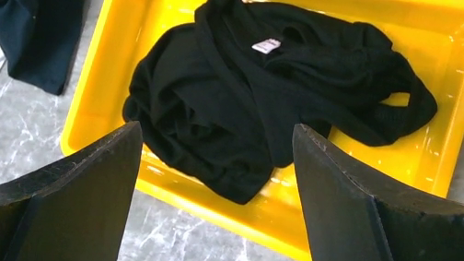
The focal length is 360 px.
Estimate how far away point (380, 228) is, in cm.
6.3
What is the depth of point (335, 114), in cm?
31.3
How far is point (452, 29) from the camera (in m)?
0.322
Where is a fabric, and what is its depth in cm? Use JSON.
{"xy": [217, 104], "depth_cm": 34.9}
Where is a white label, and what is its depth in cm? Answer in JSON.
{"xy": [269, 44], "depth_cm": 33.9}
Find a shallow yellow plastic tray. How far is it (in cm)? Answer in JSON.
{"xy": [443, 30], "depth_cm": 33.2}
